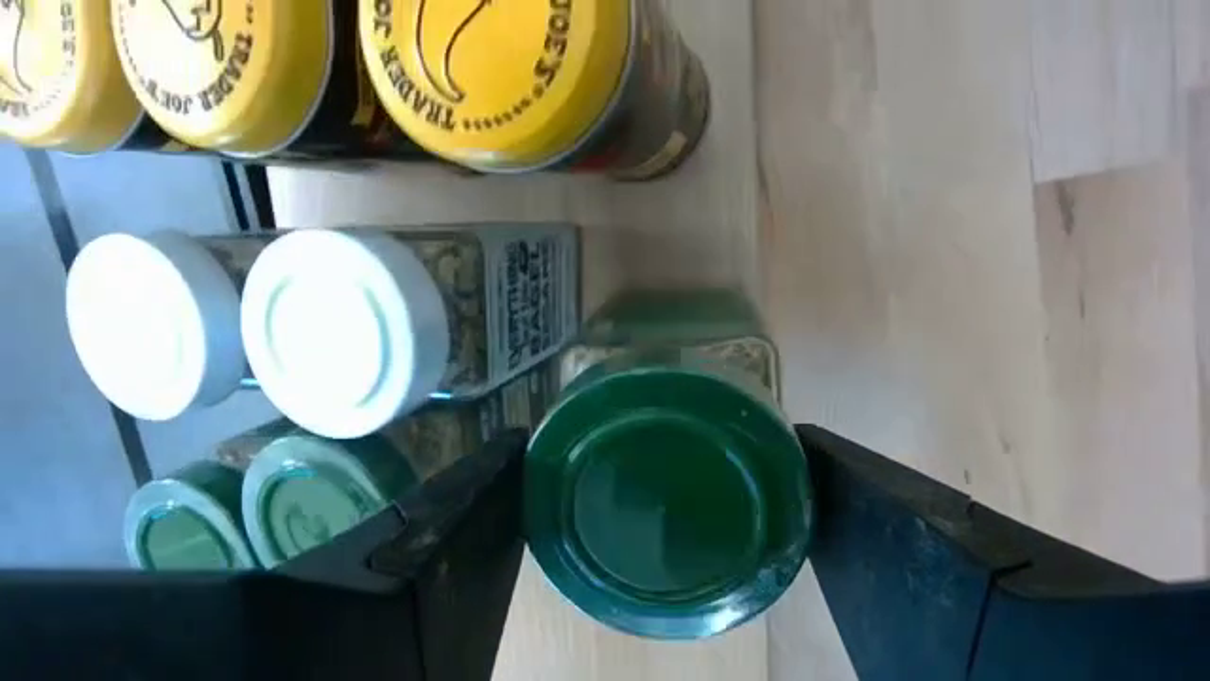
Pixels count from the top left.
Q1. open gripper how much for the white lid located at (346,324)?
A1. 4 centimetres

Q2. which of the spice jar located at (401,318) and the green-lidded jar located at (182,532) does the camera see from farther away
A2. the green-lidded jar

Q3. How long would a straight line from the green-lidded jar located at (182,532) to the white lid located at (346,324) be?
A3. 8 centimetres

